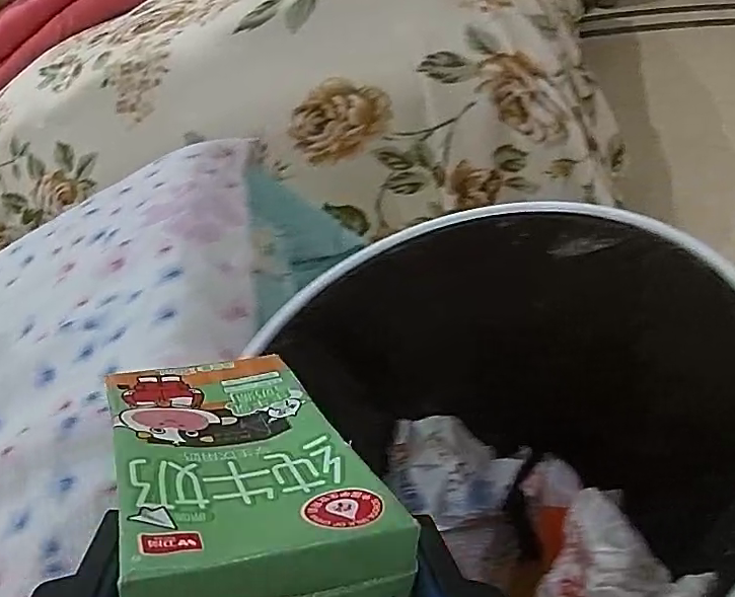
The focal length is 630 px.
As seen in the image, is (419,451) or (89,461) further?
(419,451)

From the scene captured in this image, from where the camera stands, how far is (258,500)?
0.098m

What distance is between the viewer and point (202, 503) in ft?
0.320

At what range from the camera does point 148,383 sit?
145 millimetres

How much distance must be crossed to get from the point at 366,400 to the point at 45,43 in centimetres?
128.6

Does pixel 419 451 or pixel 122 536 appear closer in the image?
pixel 122 536

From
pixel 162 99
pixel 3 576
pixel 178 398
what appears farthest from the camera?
pixel 162 99

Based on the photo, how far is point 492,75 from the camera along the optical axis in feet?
2.383

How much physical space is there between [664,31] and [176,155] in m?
1.449

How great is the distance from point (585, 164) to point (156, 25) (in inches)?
28.51

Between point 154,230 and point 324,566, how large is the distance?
262 mm

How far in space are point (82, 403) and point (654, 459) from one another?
0.808ft

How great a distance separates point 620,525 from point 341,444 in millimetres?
152

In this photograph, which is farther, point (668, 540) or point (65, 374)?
point (65, 374)

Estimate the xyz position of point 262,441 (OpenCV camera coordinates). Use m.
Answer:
(-0.020, 0.028, 0.118)

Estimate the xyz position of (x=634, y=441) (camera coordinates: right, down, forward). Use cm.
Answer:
(12.2, 6.0, 25.8)

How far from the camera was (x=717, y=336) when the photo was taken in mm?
199

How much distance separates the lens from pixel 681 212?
87.9cm

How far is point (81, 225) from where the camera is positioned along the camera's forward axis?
379mm

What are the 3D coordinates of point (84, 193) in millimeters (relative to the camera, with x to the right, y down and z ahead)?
(-512, -205, 1057)

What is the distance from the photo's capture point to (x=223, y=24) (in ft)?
2.793

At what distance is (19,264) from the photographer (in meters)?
0.382

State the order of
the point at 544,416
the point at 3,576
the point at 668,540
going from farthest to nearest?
the point at 544,416
the point at 668,540
the point at 3,576
